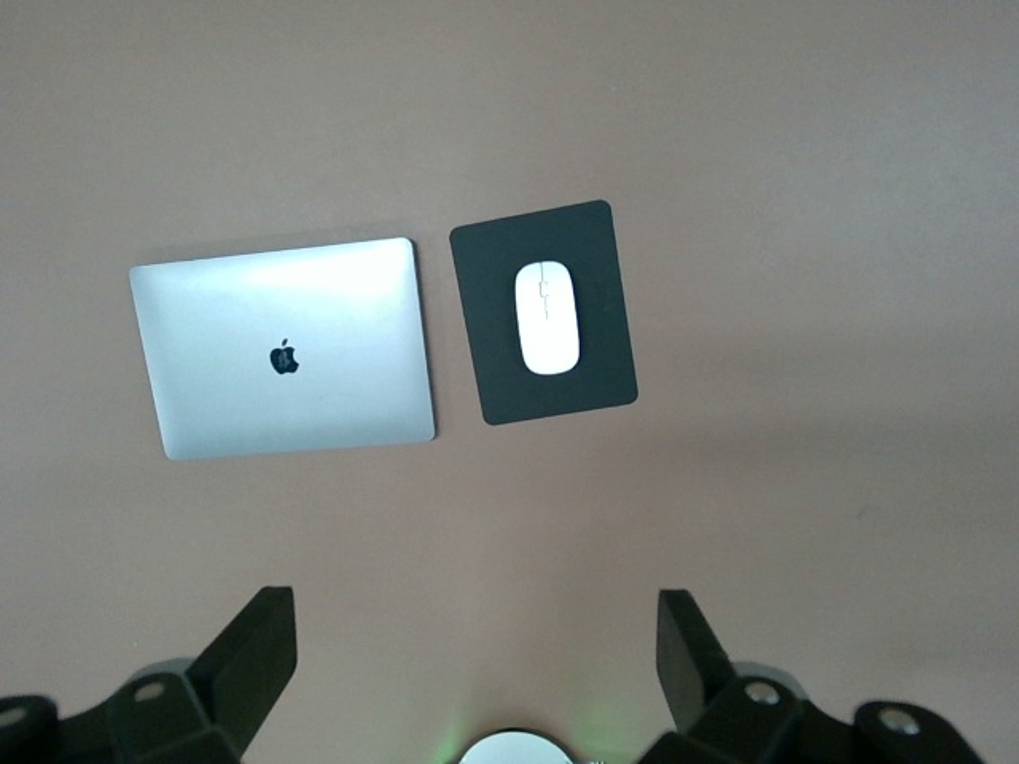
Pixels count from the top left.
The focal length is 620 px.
Suppose a coordinate system puts the silver laptop at a higher x than the mouse. Toward which image side, left or right, does x increase?
Left.
The silver laptop would linger in the frame longest under a pan in which direction, left or right?
Left.
If held right in front of the wrist camera, which would block more of the view, the silver laptop or the mouse?
The silver laptop.
